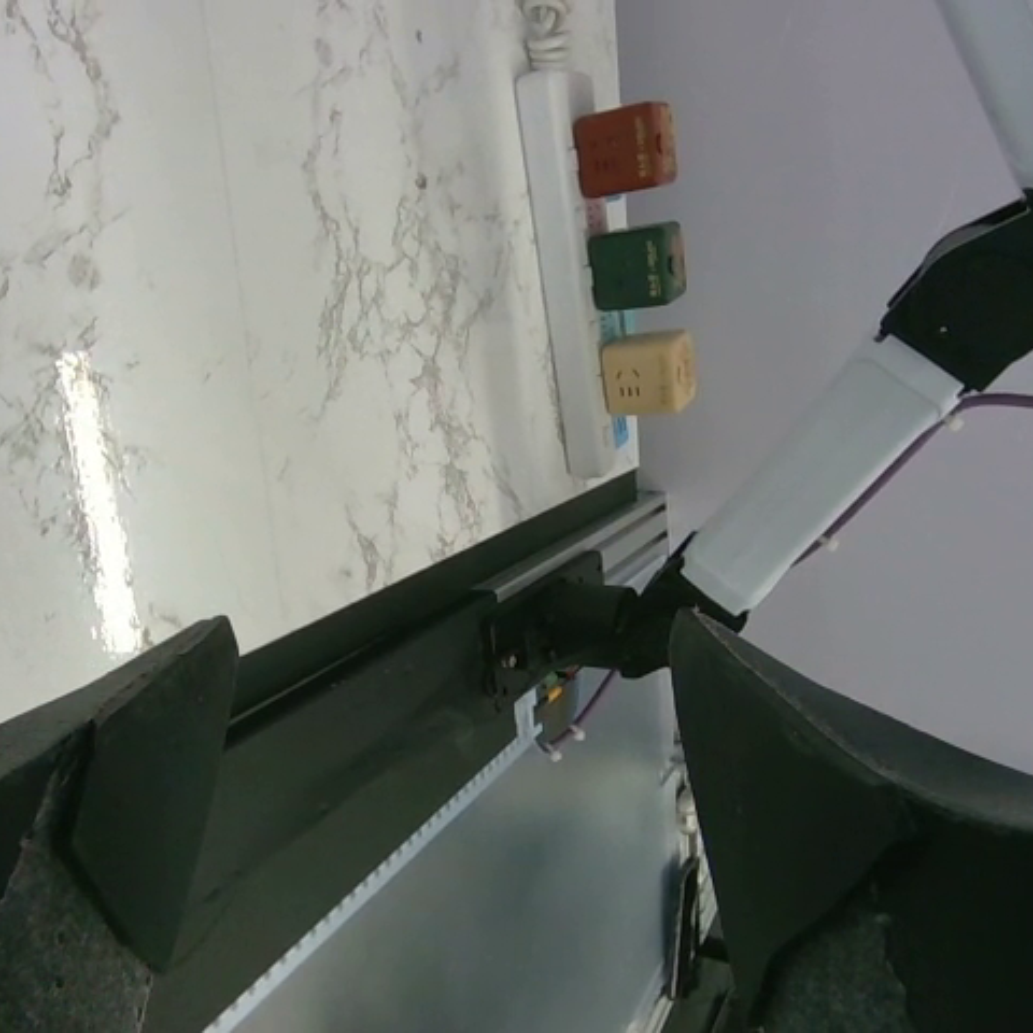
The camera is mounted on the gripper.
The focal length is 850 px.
How much jaw opening does the green cube located at (x=640, y=263) require?
66mm
Ignore everything else; how wide is the beige cube located at (x=648, y=366)?
73mm
